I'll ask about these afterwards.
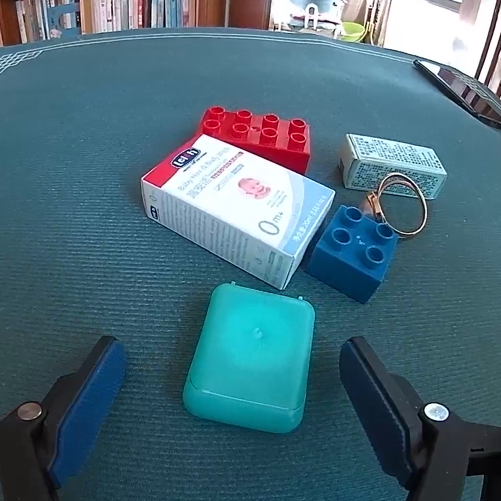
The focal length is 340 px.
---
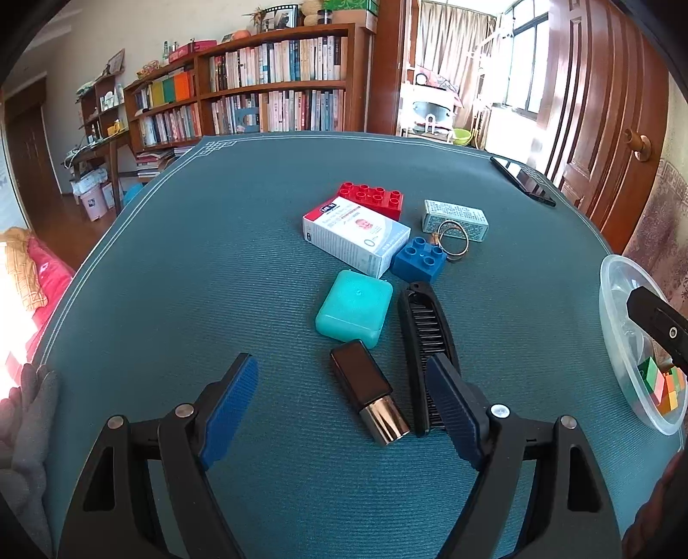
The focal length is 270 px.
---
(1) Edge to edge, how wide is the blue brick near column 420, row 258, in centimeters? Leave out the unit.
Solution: 3.3
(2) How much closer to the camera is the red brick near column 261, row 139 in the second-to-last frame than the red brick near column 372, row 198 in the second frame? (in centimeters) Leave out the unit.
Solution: 5.8
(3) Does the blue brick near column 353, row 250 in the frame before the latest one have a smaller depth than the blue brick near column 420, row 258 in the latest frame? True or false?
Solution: True.
